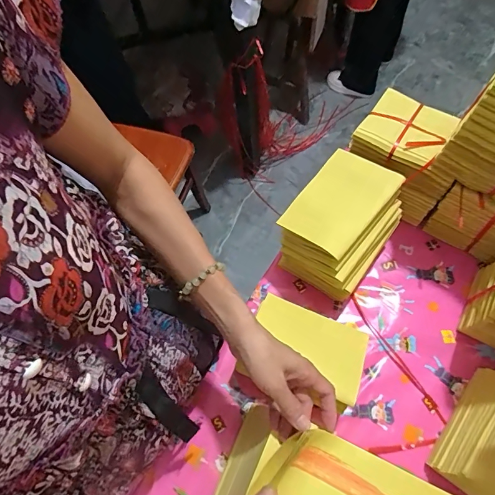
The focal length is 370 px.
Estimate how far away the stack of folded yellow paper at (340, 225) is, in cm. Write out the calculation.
Edge pixels: (375, 163), (300, 279)
True span ≈ 21.5 cm
Apparent span = √((375 − 300)² + (279 − 163)²) = 138 px
Distance from the camera = focal length × true span ÷ apparent span = 370 × 21.5 ÷ 138 = 57.6 cm
